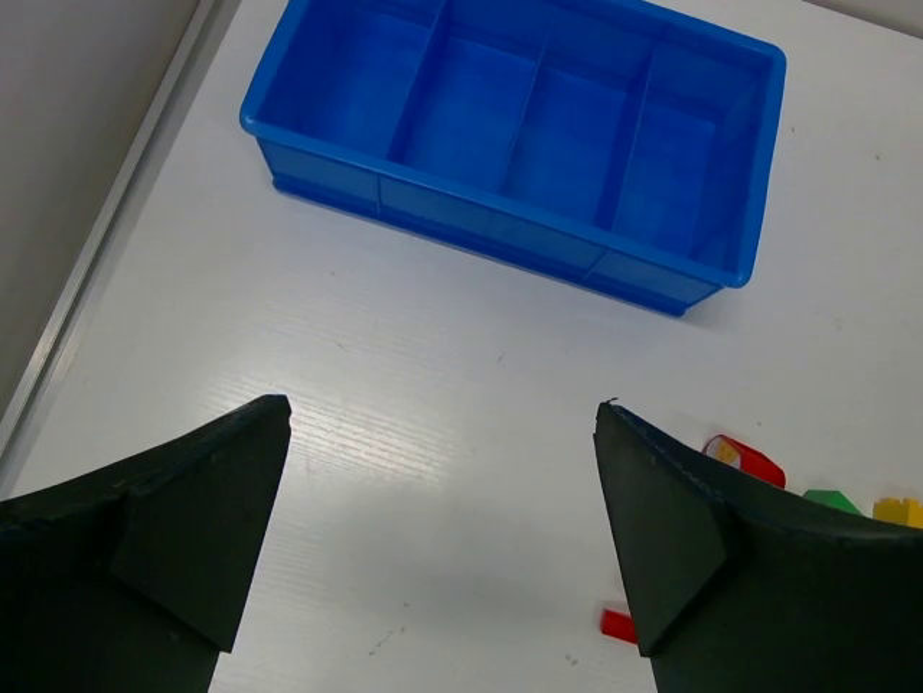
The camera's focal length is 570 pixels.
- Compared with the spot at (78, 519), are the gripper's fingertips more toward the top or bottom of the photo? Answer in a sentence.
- The gripper's fingertips are closer to the top edge than the spot at (78, 519).
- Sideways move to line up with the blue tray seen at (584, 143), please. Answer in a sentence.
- It comes to 10.5cm right.
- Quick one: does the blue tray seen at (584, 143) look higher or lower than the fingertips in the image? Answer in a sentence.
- The blue tray seen at (584, 143) is higher in the image.
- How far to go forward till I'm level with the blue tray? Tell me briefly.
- Something like 34.9cm.
